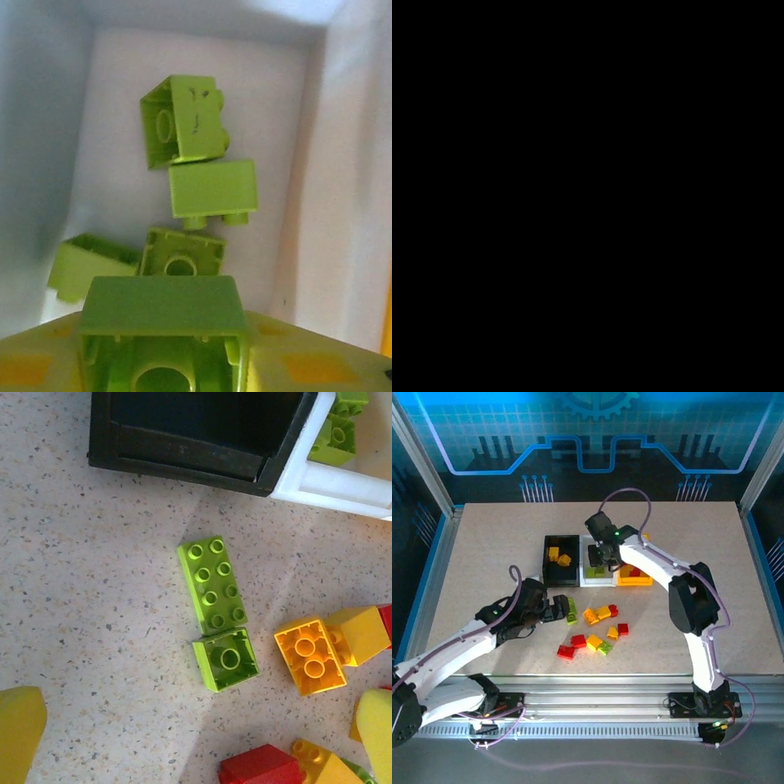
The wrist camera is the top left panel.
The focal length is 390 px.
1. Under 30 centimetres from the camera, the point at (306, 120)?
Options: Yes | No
Yes
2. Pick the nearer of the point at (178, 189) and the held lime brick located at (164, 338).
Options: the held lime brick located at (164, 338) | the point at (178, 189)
the held lime brick located at (164, 338)
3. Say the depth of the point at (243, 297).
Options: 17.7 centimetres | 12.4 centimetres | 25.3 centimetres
17.7 centimetres
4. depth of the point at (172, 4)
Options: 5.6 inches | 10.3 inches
5.6 inches
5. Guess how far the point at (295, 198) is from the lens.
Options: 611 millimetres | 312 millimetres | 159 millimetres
159 millimetres
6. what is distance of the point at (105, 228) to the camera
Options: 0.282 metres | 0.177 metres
0.177 metres
